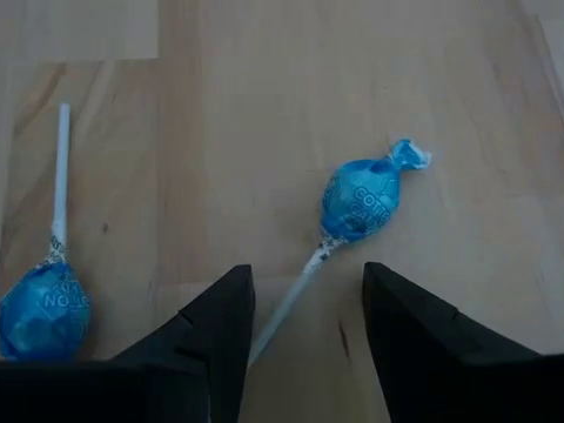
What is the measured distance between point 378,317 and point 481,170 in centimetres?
6.8

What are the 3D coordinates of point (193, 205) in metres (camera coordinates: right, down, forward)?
(-0.027, -0.002, 0.115)

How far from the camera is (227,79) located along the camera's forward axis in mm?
129

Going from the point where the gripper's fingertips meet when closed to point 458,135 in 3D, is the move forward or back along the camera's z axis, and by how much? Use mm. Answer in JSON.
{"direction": "forward", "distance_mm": 21}

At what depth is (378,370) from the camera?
91mm

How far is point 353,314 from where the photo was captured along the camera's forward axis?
11.0 cm

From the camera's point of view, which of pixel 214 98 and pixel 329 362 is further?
pixel 214 98

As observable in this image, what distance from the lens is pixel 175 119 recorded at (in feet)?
0.404

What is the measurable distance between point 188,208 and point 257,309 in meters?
0.036

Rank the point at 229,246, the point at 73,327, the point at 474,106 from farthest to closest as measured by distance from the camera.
the point at 474,106, the point at 229,246, the point at 73,327

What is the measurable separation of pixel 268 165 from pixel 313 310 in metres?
0.046

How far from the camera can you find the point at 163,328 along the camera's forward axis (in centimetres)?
6.8

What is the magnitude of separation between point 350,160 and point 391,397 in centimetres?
7.0

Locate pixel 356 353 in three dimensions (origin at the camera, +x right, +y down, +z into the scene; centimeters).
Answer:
(2.1, 3.9, 10.7)

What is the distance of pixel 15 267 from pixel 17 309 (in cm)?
2.2

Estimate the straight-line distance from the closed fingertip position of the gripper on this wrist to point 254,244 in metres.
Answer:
0.016

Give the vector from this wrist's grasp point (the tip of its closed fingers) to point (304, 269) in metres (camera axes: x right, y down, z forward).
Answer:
(0.002, -0.002, 0.003)

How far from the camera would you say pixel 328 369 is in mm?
105

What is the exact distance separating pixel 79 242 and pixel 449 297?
11.0 centimetres

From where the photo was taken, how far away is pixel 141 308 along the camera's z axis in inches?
4.13

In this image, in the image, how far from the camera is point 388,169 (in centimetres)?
11.1

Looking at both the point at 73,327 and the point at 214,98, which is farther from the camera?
the point at 214,98

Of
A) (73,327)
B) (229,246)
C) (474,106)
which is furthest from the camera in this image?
(474,106)

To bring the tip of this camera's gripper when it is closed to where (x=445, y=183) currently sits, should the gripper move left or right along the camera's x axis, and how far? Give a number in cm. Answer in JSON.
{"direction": "right", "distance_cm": 4.7}

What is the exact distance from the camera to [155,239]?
111mm

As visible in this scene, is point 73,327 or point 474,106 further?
point 474,106

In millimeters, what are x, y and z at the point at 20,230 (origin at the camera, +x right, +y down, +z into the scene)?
(-77, 6, 108)
